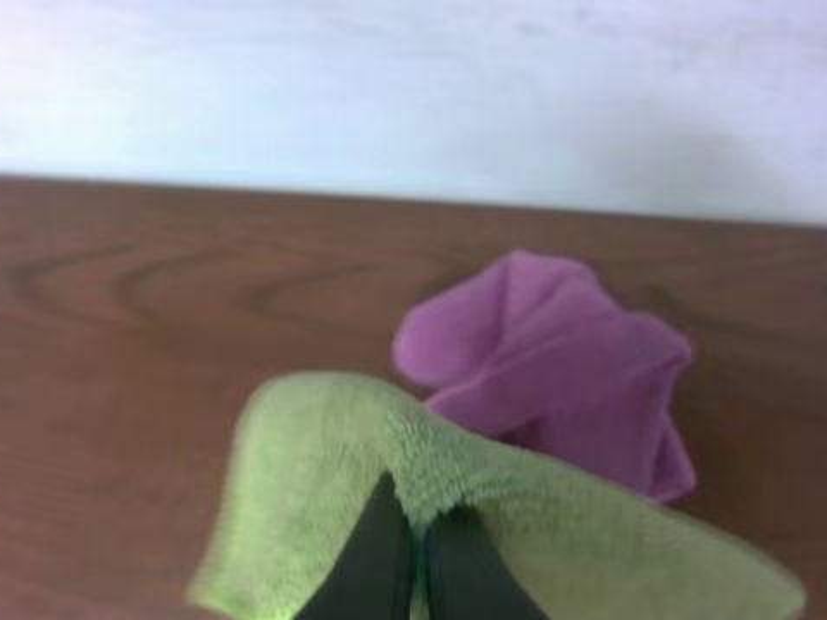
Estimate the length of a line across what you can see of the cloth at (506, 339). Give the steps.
Actual span ≈ 16.8 cm
Edges: (418, 307), (669, 400)
Span in pixels = √((669 − 418)² + (400 − 307)²) = 268 px
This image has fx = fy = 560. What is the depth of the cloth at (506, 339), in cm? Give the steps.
Depth = focal length × actual span ÷ span in pixels = 560 × 16.8 ÷ 268 = 35.1 cm
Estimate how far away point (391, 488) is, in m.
0.083
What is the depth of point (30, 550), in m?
0.352
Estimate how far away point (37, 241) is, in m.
0.479
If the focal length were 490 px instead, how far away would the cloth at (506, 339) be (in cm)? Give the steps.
Depth = focal length × actual span ÷ span in pixels = 490 × 16.8 ÷ 268 = 30.7 cm
